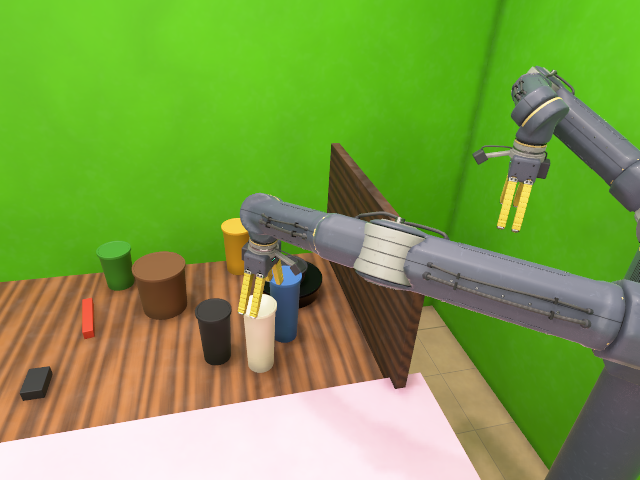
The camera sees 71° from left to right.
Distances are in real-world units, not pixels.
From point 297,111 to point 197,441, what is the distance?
1334 mm

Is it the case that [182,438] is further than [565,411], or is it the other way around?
[565,411]

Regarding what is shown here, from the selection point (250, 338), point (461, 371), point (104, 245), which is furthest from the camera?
point (461, 371)

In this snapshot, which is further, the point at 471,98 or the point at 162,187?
the point at 471,98

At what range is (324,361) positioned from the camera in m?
1.27

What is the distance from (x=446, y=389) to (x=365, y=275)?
1676 millimetres

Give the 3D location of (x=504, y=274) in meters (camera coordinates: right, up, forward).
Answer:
(0.262, -0.049, 0.637)

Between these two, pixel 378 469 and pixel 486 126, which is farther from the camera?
pixel 486 126

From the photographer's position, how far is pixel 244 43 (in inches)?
66.80

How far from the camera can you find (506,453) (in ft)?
6.13

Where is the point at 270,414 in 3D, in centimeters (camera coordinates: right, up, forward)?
(-11.8, -41.6, 107.0)

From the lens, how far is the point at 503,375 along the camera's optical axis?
2.06 meters

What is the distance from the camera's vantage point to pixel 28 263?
193.7cm

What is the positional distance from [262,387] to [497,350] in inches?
52.52

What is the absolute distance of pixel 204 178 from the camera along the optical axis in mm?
1932

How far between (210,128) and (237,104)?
0.484ft

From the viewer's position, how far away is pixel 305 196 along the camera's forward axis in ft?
6.88

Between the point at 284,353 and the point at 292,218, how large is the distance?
59.0cm

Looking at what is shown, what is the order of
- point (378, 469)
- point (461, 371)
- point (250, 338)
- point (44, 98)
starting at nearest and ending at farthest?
point (378, 469) < point (250, 338) < point (44, 98) < point (461, 371)

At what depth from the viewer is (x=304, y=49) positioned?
5.774 feet

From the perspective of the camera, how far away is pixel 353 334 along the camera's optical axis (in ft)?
4.49

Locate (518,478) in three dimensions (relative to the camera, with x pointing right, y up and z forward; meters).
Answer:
(0.786, -0.944, 1.779)

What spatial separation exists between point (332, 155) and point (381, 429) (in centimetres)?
88.2
